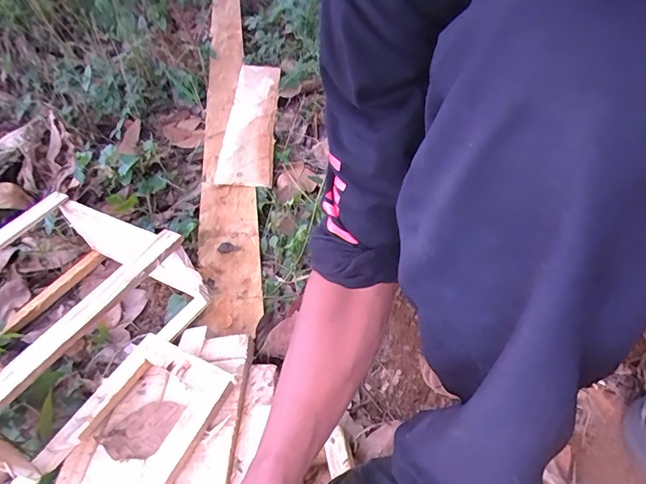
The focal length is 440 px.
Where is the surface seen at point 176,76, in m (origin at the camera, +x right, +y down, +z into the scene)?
(-0.452, -0.513, 1.368)

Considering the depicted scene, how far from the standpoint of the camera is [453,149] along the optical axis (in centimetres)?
18.5

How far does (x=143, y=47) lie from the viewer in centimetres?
131.3

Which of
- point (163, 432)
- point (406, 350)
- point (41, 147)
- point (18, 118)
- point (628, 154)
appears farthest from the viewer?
point (18, 118)

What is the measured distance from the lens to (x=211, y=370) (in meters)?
0.57

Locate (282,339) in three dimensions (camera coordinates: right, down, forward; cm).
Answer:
(-5.8, 14.0, 63.4)

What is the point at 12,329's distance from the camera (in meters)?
0.69

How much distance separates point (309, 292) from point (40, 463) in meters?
0.42

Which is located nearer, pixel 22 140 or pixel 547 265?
pixel 547 265

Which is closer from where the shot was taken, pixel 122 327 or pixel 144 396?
pixel 144 396

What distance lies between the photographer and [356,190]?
338 millimetres

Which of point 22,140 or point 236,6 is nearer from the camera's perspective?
point 22,140

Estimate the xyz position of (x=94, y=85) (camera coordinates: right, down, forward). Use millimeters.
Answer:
(-632, -432, 1222)

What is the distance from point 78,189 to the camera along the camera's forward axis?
3.063 ft

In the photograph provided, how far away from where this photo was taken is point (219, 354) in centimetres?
59.5

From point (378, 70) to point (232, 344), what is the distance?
443mm

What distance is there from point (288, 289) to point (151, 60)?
983 mm

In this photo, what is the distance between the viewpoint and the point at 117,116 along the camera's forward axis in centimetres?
118.5

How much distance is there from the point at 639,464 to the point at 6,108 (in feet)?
5.12

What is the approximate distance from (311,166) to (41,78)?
0.89 metres

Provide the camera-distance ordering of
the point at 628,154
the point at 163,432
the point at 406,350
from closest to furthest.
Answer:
the point at 628,154 < the point at 163,432 < the point at 406,350

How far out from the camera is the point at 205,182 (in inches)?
35.81

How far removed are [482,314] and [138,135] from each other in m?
1.15
